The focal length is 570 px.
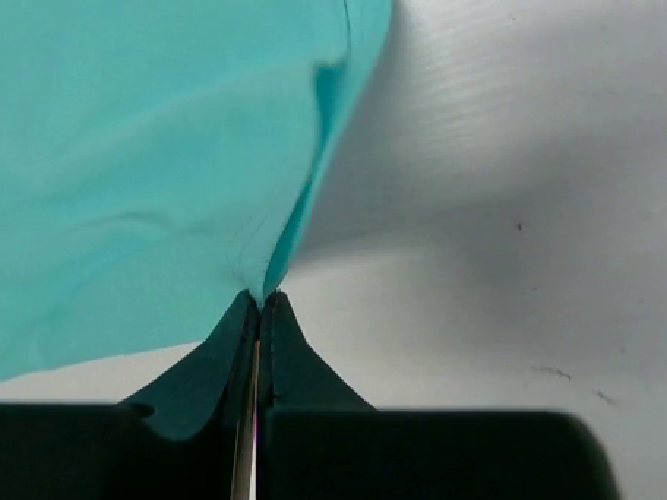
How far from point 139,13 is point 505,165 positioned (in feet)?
0.470

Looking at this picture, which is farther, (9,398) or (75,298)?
(9,398)

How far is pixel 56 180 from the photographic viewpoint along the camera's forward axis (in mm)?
239

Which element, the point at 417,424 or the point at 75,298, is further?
the point at 75,298

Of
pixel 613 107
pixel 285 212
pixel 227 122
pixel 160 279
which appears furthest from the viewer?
pixel 160 279

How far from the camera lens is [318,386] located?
86 mm

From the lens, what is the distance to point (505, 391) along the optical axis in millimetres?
252

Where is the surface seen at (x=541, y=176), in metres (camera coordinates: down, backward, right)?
(-0.026, -0.207, 0.073)

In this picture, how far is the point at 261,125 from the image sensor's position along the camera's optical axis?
8.34 inches

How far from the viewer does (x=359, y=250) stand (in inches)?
9.39

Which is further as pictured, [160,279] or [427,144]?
[160,279]

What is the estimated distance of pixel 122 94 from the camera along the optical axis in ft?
0.705

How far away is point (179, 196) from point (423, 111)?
103 mm

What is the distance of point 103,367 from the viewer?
312 mm

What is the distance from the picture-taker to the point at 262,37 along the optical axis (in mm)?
196

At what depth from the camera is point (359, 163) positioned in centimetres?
22.1

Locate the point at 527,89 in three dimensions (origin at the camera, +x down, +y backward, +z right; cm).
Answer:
(-5.4, -19.5, 6.5)

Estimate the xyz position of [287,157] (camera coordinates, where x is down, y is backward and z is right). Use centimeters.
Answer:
(-3.5, -21.7, -1.8)

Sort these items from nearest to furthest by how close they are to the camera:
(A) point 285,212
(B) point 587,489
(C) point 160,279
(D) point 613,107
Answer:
(B) point 587,489, (D) point 613,107, (A) point 285,212, (C) point 160,279

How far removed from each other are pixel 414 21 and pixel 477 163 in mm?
55

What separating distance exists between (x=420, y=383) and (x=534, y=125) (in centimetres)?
12.4

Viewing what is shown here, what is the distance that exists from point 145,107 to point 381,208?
9.9 cm

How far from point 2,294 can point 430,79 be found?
0.795 ft
